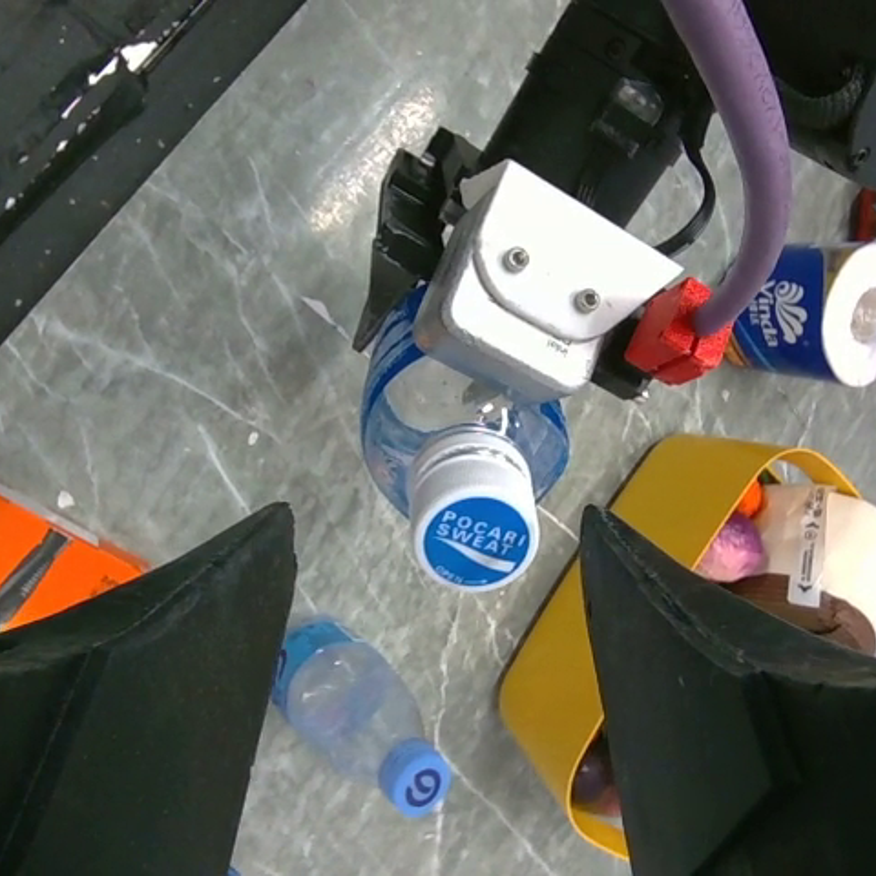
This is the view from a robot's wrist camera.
In order to align with the blue cap located at x=417, y=774, should the arm translate left or right?
Answer: left
Can you tell how far the blue cap located at x=417, y=774 is from the camera? Roughly is fine.
Answer: approx. 343 millimeters
Checking alignment with the bottle located at x=340, y=694: does the arm go left or right?
Answer: left
